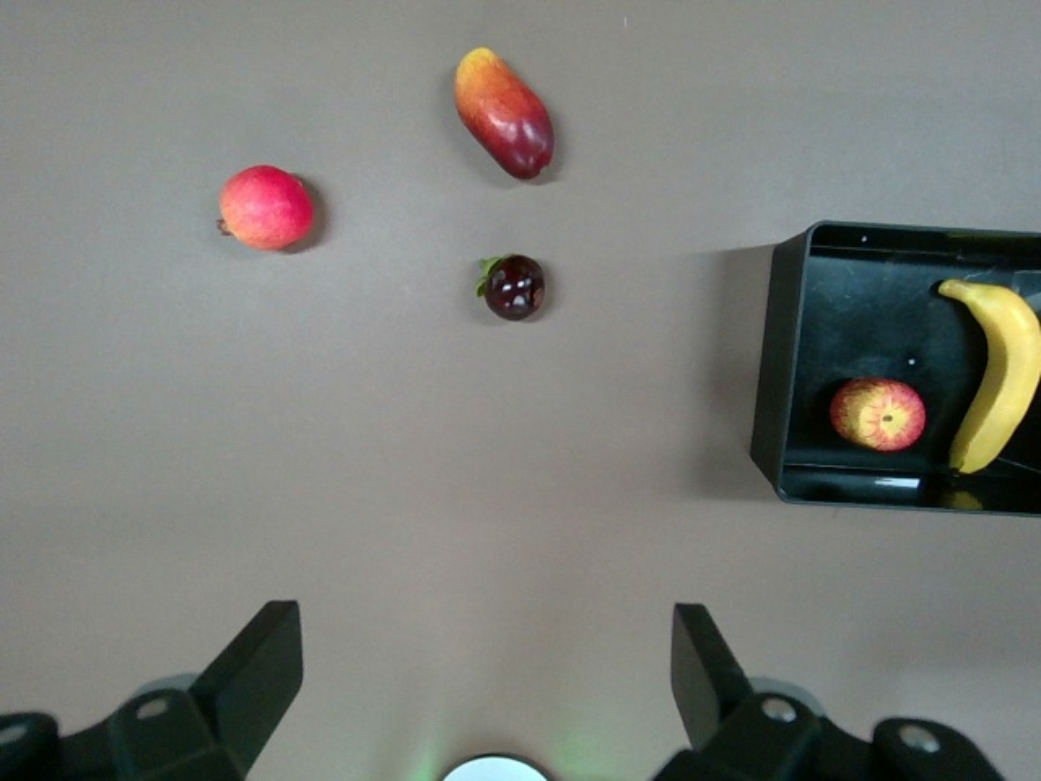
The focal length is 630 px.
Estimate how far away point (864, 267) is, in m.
0.612
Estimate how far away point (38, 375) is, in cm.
65.3
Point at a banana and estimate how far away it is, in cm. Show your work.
Location: (1006, 318)
Edges: (988, 286), (999, 453)
Size in pixels = √((999 − 988)² + (453 − 286)²) = 167 px
Actual size ≈ 16.0 cm
Distance from the camera = focal length × actual size / size in pixels = 630 × 16.0 / 167 = 60.4 cm
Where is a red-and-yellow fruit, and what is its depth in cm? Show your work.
Location: (500, 109)
Edges: (458, 64), (548, 163)
Size in pixels = √((548 − 458)² + (163 − 64)²) = 134 px
Actual size ≈ 11.7 cm
Distance from the camera = focal length × actual size / size in pixels = 630 × 11.7 / 134 = 55.0 cm
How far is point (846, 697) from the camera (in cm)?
69.1
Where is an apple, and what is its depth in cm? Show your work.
Location: (875, 410)
Edges: (872, 447), (883, 378)
Size in pixels = √((883 − 872)² + (447 − 378)²) = 70 px
Actual size ≈ 6.4 cm
Distance from the camera = focal length × actual size / size in pixels = 630 × 6.4 / 70 = 57.6 cm
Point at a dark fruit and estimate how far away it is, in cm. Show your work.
Location: (511, 285)
Edges: (477, 287), (544, 287)
Size in pixels = 544 − 477 = 67 px
Actual size ≈ 6.4 cm
Distance from the camera = focal length × actual size / size in pixels = 630 × 6.4 / 67 = 60.2 cm
